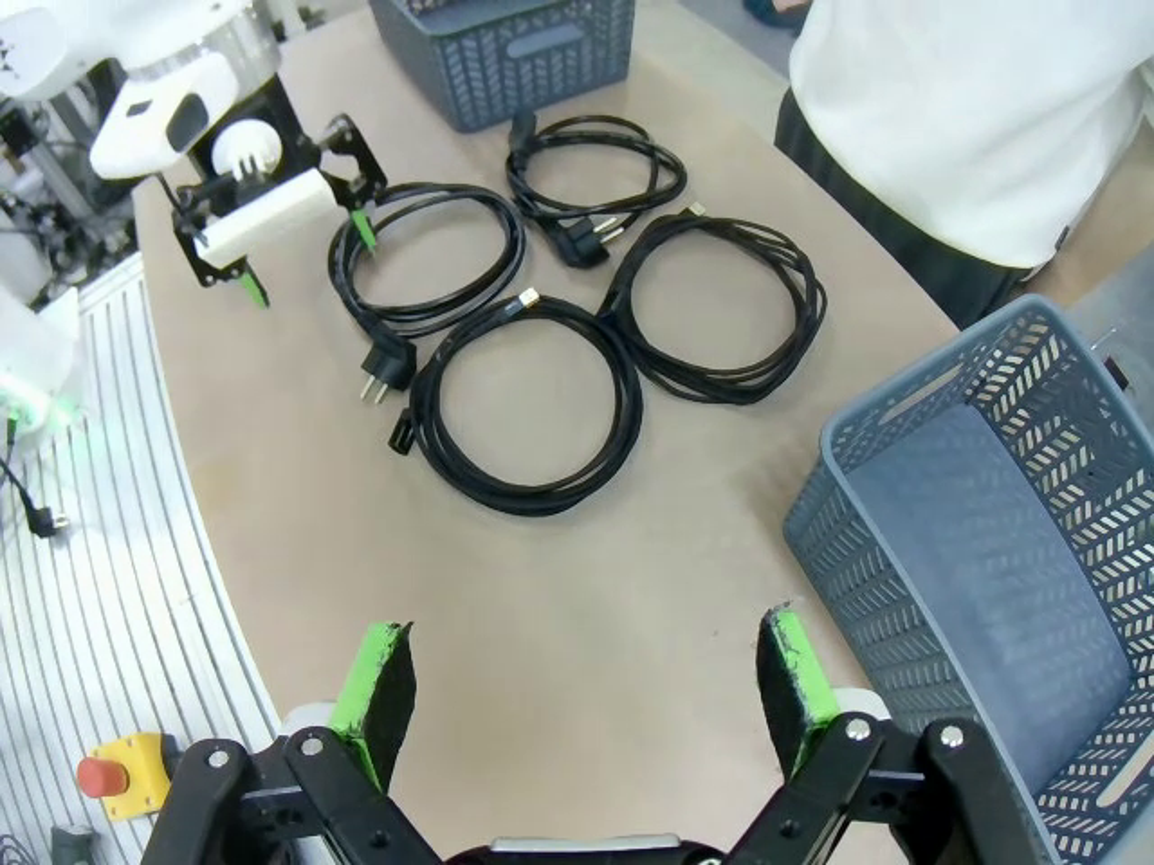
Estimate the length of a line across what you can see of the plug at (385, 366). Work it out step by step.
Physical size ~ 3.6 cm
Edges: (364, 360), (411, 374)
Apparent size = sqrt((411 - 364)**2 + (374 - 360)**2) = 49 px
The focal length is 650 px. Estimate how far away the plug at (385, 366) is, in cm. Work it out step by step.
Distance = focal length * physical size / apparent size = 650 * 3.6 / 49 = 47.8 cm
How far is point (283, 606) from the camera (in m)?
0.41
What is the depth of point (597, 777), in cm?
36.0
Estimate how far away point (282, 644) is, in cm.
39.9
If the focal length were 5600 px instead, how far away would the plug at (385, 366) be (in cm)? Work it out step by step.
Distance = focal length * physical size / apparent size = 5600 * 3.6 / 49 = 411.4 cm
